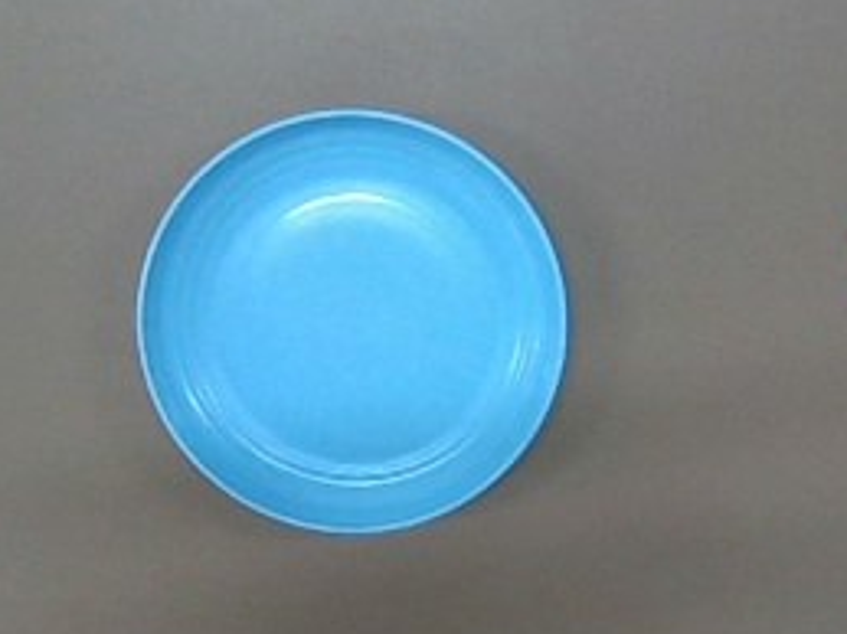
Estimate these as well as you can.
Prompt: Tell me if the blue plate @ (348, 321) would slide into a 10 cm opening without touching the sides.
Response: no

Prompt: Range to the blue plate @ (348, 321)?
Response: 60.1 cm, roughly.

